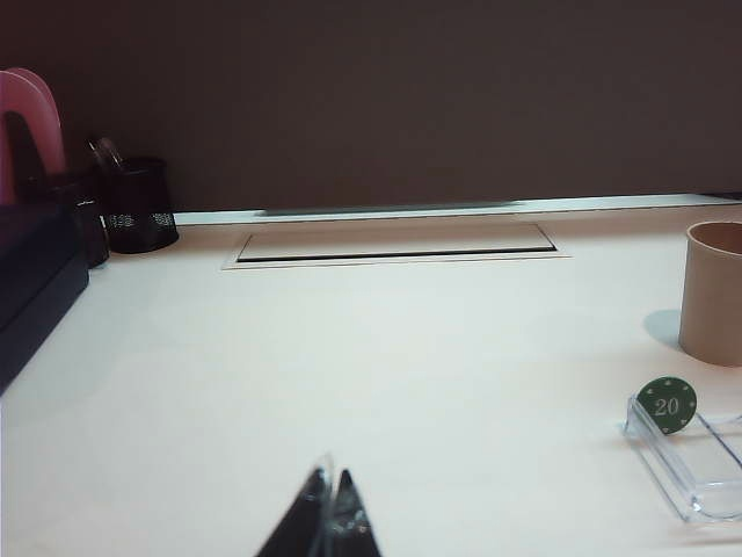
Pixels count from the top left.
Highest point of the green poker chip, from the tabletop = 3.7 cm
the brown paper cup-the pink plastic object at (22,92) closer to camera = the brown paper cup
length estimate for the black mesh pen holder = 12.1 cm
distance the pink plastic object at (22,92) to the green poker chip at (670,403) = 71.7 cm
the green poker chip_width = 3.0 cm
